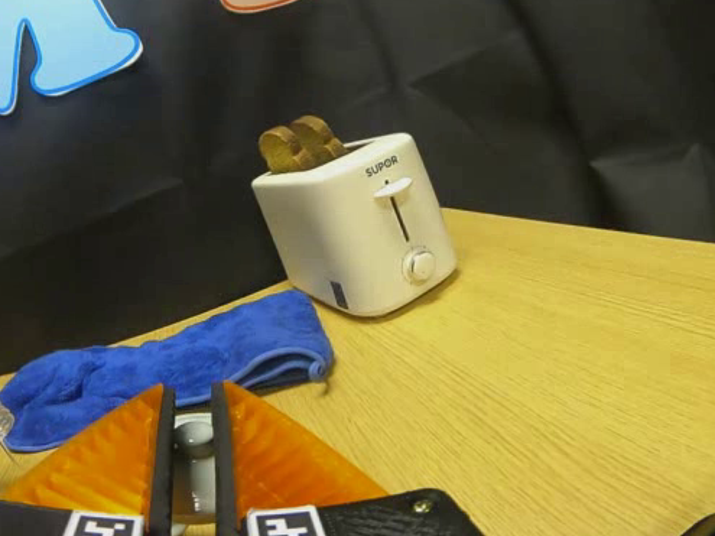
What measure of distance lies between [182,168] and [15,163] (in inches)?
8.72

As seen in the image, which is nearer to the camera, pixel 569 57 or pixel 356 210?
pixel 356 210

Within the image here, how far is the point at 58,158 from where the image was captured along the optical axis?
1.528 feet

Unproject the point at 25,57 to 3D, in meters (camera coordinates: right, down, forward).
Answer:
(-0.411, -0.307, 0.420)

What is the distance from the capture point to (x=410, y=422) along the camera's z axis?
270 millimetres

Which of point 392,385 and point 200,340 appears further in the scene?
point 200,340

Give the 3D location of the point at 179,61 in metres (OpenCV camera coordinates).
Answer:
(-0.218, -0.306, 0.514)

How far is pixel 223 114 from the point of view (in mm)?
555

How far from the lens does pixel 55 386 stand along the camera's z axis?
0.35 meters

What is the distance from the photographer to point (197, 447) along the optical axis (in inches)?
4.44

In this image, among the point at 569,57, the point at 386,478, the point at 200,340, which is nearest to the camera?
the point at 386,478

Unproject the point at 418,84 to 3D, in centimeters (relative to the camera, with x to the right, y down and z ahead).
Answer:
(11.1, -30.8, 66.9)

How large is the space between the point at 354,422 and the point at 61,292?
0.44m

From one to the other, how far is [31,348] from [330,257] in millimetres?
431

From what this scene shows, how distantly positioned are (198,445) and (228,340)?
0.30 meters

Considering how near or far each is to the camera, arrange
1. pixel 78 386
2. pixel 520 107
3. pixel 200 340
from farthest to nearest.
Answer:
1. pixel 520 107
2. pixel 200 340
3. pixel 78 386

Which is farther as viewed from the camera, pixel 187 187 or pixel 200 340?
pixel 187 187

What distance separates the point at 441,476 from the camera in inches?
8.53

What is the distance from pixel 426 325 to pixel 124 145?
428 mm

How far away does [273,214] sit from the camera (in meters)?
0.52

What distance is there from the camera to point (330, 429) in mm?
284

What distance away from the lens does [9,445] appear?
0.29 m

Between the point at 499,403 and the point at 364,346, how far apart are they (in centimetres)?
15.2
